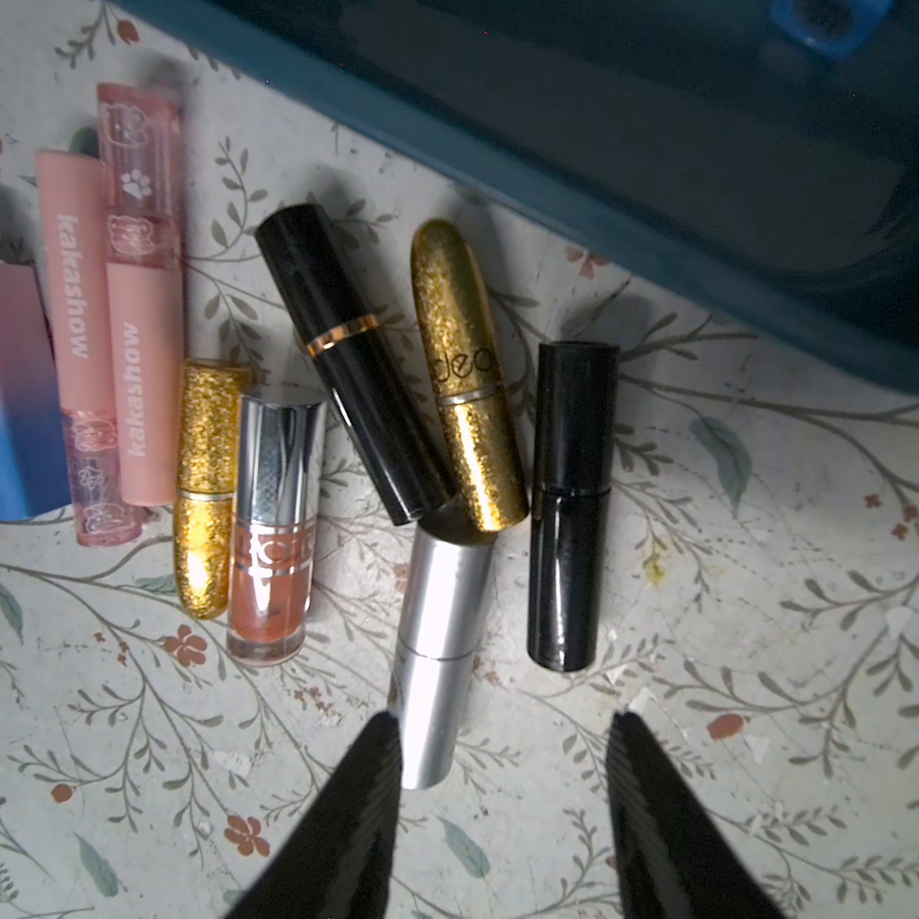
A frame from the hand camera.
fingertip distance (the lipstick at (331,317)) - 0.098m
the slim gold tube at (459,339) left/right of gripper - left
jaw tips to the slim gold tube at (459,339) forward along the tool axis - 0.060m
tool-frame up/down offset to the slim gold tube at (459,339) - up by 0.055m
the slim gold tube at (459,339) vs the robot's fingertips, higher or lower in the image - higher
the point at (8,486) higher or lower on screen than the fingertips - higher
